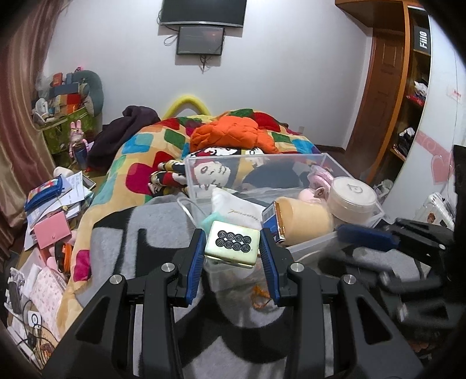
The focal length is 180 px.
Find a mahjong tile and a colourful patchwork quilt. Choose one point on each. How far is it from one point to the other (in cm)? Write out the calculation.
Mahjong tile: pixel (231, 243), depth ≈ 11.0 cm
Colourful patchwork quilt: pixel (140, 152), depth ≈ 63.3 cm
Difference across the image ≈ 41.0 cm
Depth difference = 63.3 − 11.0 = 52.3 cm
Distance = √(difference across the image² + depth difference²) = √(41.0² + 52.3²) = 66.5 cm
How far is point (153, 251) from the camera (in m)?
0.195
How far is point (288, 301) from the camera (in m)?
0.064
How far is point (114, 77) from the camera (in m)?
1.146
